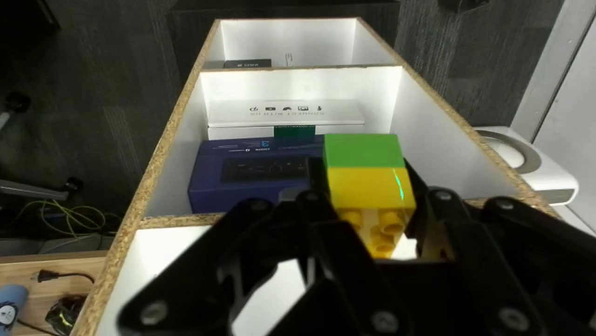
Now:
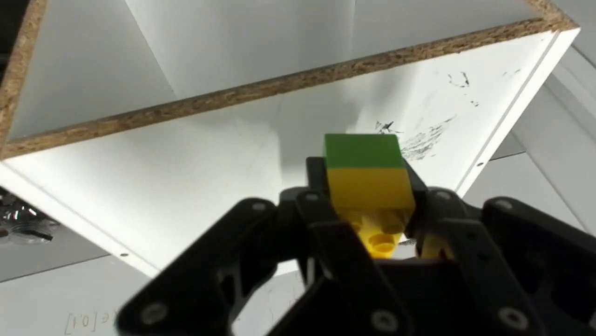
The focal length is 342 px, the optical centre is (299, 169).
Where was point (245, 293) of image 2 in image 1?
on the gripper
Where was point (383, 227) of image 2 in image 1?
moved
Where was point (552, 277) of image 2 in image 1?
on the gripper
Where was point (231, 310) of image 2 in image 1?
on the gripper
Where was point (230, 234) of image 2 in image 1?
on the gripper
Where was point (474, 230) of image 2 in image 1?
on the gripper
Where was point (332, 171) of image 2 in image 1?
moved
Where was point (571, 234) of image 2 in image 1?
on the gripper
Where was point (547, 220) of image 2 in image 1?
on the gripper
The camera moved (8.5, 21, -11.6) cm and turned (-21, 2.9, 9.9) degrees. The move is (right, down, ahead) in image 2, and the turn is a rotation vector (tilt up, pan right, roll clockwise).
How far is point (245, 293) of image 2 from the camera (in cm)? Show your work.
Same point in image 1: it moves with the camera, so can't triangulate
Depth by eye ≈ 10.8 cm
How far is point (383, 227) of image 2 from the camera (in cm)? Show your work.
Same point in image 1: it moved, so can't triangulate
Depth by eye ≈ 14.1 cm
